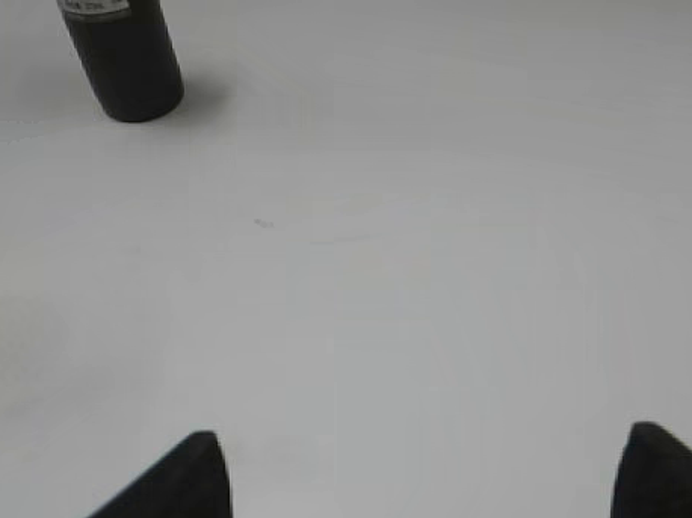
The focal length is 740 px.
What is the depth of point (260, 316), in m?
0.402
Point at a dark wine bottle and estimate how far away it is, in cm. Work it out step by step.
Pixel: (121, 52)
Edges: (82, 67), (169, 40)
Apparent size = sqrt((169 - 82)^2 + (67 - 40)^2) = 91 px
Real size ≈ 5.7 cm
Depth = focal length * real size / apparent size = 740 * 5.7 / 91 = 46.4 cm
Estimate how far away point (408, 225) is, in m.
0.444
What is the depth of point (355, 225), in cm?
44.5
